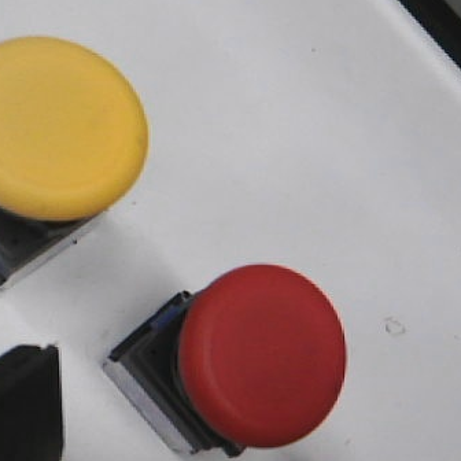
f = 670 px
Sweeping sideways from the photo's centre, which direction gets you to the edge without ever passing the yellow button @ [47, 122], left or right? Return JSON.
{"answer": "right"}
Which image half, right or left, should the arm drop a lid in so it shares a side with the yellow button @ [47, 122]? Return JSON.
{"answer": "left"}
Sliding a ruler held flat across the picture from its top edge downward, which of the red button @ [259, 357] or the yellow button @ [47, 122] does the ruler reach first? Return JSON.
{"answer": "the yellow button"}
